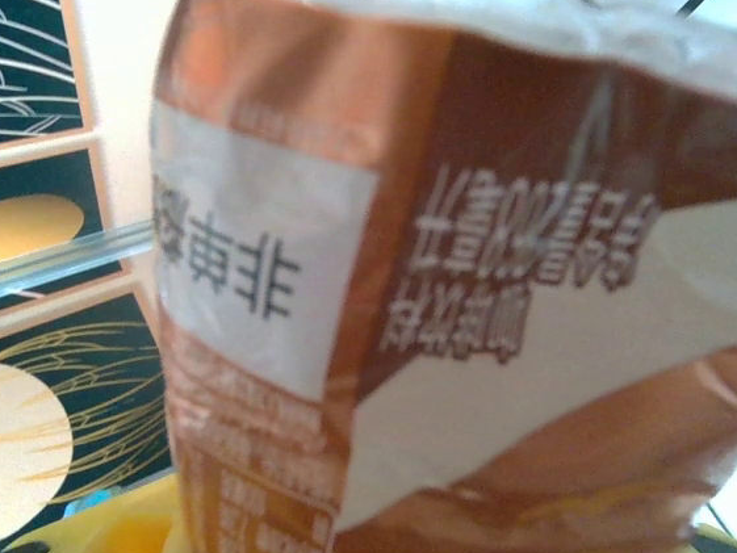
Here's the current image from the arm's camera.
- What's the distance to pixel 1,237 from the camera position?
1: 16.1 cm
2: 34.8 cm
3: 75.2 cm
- 3: 75.2 cm
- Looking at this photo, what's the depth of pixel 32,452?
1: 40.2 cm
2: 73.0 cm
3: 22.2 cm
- 2: 73.0 cm
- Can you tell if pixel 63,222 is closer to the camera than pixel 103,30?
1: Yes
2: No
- 2: No
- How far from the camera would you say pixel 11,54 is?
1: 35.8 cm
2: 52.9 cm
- 2: 52.9 cm
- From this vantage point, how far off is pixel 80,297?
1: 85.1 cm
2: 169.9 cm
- 1: 85.1 cm
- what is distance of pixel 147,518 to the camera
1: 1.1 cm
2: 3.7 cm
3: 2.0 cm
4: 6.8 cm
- 4: 6.8 cm
